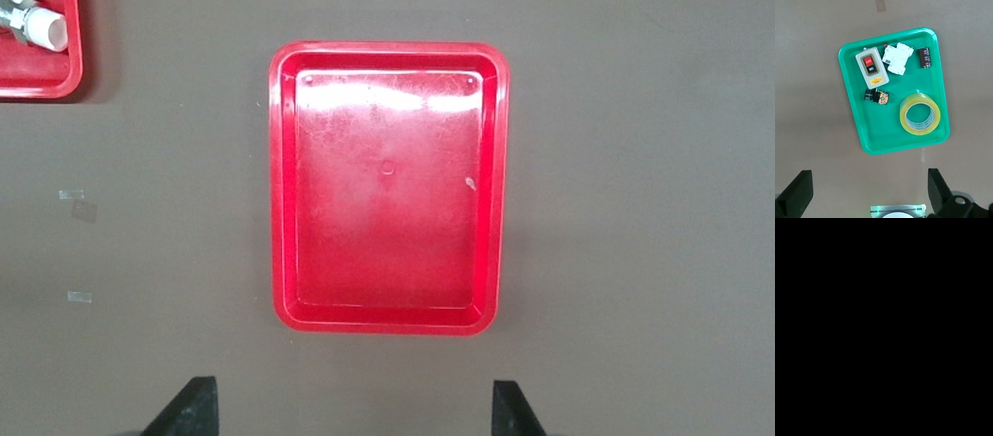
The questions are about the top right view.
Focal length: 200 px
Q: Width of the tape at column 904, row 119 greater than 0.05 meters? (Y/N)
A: Y
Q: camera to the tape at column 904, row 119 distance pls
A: 53.7 centimeters
